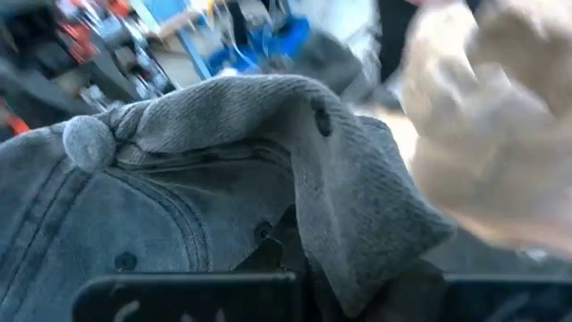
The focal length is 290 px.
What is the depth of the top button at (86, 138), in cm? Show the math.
Real span ~ 2.0 cm
Edge pixels: (76, 117), (101, 168)
Span in the image = sqrt((101 - 76)**2 + (168 - 117)**2) = 57 px
Distance = focal length * real span / span in the image = 290 * 2.0 / 57 = 10.2 cm
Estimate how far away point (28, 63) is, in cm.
26.7
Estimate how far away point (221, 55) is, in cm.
280.4
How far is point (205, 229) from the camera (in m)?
0.12
